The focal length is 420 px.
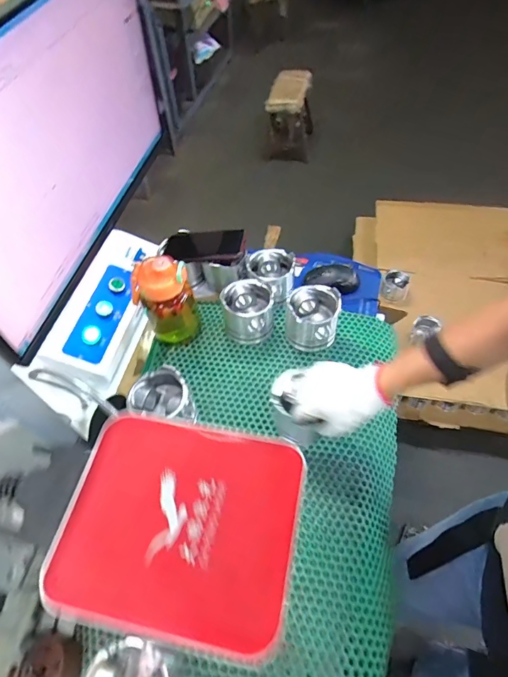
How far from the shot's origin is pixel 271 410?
2.247 ft

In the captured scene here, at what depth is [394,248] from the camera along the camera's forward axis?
1700 millimetres

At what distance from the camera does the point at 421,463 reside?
4.653 feet

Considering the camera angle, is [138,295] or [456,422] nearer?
[138,295]

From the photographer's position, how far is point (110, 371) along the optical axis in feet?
2.449

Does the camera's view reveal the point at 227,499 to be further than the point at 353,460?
No

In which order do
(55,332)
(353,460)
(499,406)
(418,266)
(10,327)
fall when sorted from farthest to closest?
(418,266) → (499,406) → (55,332) → (353,460) → (10,327)

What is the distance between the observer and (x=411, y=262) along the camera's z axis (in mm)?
1687

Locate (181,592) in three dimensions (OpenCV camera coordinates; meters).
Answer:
(-0.034, 0.120, 0.196)

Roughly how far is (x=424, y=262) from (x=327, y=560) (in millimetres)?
1414

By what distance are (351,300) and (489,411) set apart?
805 millimetres

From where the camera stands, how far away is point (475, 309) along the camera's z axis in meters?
1.718

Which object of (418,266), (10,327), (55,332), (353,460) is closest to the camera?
(10,327)

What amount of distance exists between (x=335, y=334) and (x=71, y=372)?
1.553ft

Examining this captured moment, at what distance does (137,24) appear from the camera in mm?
593

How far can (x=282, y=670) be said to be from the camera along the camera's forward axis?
0.489 meters

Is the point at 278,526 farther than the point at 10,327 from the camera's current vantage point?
No

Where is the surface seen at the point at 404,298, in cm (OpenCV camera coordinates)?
(56.6, -15.1, 157.0)

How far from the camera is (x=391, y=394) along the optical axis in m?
0.529

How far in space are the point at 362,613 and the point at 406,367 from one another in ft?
1.037

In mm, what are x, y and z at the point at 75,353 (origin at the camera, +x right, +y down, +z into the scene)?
(-316, 26, 738)

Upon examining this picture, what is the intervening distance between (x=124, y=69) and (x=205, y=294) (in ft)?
1.356
